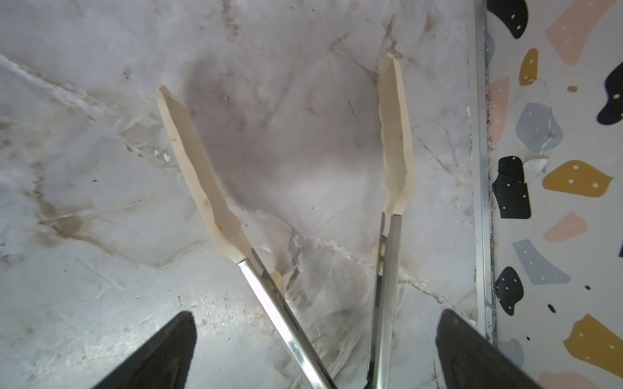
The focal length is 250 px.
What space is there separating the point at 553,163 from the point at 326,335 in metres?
0.22

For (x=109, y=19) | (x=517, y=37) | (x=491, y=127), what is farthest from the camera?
(x=491, y=127)

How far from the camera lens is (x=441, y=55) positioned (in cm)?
17.2

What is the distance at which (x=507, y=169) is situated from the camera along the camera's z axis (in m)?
0.23

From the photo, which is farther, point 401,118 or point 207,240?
point 207,240

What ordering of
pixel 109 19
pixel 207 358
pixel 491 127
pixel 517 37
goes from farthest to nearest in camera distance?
pixel 491 127
pixel 517 37
pixel 207 358
pixel 109 19

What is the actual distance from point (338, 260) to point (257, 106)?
11.3 cm

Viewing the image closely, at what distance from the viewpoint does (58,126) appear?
13.7cm

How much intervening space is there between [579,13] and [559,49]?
0.070 feet

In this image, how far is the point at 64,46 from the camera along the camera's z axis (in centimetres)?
13.2

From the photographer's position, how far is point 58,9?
0.13 m

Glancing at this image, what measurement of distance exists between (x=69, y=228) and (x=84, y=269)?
2.4 cm

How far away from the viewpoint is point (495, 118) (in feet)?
0.77

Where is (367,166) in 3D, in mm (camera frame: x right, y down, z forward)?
(40, -19, 174)

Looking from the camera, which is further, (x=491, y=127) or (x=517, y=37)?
(x=491, y=127)

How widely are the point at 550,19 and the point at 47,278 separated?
0.37 meters

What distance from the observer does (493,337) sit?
27.9 centimetres

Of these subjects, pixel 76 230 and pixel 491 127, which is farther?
pixel 491 127

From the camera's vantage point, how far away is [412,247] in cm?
19.1

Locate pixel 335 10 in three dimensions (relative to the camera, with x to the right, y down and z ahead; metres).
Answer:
(0.016, -0.110, 0.154)

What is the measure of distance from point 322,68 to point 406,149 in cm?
7.3

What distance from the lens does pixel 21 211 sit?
0.14 metres

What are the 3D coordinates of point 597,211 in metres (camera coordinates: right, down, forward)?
(0.207, 0.011, 0.176)
